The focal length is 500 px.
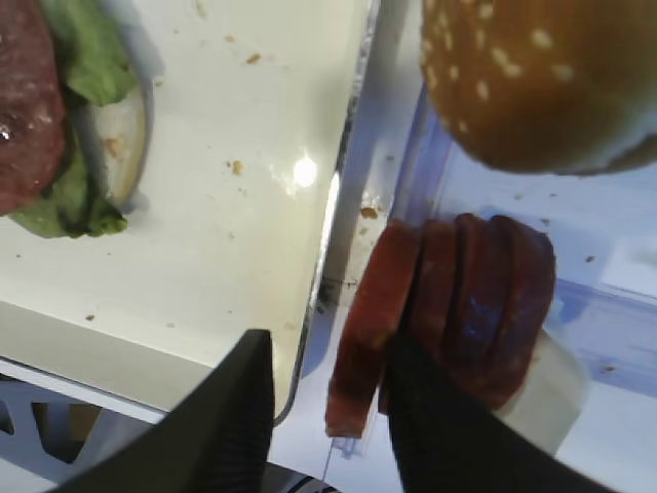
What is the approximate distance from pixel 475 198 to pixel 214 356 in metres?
0.133

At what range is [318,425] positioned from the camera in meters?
0.231

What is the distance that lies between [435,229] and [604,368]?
10.0cm

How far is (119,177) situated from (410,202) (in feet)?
0.359

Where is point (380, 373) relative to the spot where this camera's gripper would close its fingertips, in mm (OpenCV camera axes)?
(13, 3, 7)

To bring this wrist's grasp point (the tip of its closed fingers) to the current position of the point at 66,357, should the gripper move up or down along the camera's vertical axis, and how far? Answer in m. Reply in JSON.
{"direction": "down", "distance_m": 0.023}

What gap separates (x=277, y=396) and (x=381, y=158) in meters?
0.109

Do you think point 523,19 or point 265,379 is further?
point 265,379

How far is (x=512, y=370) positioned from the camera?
13.7 cm

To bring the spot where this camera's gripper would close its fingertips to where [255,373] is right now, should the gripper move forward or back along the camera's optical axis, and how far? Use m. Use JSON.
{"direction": "back", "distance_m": 0.021}

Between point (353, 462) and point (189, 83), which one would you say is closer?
point (189, 83)

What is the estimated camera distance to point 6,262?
0.765 ft

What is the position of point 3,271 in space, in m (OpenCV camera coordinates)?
(-0.153, 0.019, 0.236)

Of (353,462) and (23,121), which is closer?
(23,121)

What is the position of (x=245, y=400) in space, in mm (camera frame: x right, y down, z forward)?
(-15, 31, 91)

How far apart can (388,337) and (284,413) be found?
0.095 meters

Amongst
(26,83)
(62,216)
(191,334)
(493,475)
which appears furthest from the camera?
(191,334)

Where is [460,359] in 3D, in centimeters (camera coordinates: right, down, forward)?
(3.5, 3.5, 13.5)

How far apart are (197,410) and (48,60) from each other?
13.2cm

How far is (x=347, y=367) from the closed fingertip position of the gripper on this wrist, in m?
0.009

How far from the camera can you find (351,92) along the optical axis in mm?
148

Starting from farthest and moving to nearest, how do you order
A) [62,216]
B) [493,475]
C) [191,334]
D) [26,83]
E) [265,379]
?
[191,334] → [62,216] → [26,83] → [265,379] → [493,475]

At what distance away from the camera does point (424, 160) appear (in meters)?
0.177

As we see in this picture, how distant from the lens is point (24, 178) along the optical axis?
0.176 meters

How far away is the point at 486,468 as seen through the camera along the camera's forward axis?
0.066m

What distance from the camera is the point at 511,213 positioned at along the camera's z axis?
0.177 metres

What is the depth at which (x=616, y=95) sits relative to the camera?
65 mm
